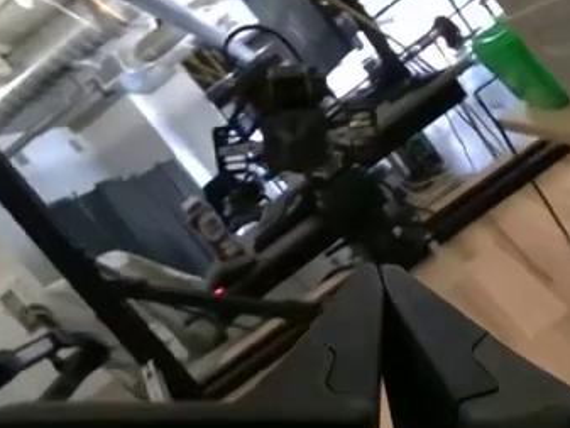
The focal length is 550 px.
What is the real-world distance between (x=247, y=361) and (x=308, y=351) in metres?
0.78

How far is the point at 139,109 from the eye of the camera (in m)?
5.15

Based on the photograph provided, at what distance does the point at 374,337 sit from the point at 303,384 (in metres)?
0.02

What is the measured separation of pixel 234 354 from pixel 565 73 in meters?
0.71

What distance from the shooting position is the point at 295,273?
1.11 metres

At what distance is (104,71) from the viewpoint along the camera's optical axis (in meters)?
4.96

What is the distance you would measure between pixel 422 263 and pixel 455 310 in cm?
69.1

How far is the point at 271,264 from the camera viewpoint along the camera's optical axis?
1.12m

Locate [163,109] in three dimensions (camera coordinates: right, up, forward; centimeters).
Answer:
(-111.6, 97.9, 517.1)

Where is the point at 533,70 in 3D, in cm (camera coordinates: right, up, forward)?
(18.0, 10.4, 37.8)

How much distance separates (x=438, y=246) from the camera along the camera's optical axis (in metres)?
0.76

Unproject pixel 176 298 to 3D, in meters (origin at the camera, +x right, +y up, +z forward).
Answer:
(-0.149, -0.117, 0.786)

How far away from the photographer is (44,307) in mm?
1354

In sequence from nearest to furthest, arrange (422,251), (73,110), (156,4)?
(422,251), (156,4), (73,110)

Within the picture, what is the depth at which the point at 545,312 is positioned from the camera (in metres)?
0.46

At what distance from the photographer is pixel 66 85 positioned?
4.95 metres

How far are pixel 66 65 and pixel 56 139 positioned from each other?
68.2 cm

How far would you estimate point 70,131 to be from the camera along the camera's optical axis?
5119 mm

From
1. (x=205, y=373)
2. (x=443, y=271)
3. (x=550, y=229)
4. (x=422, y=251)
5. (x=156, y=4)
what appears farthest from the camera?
(x=156, y=4)

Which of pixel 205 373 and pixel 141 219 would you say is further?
pixel 141 219

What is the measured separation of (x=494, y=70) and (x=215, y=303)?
1.663 feet

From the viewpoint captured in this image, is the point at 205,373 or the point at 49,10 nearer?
the point at 205,373

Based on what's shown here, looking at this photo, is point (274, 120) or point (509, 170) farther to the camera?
point (509, 170)
